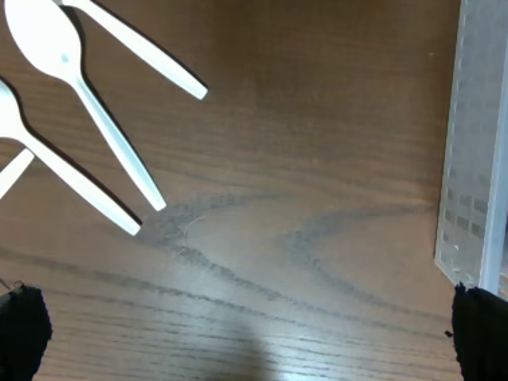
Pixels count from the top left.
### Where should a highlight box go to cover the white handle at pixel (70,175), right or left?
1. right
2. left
2

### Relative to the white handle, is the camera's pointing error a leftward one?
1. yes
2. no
2

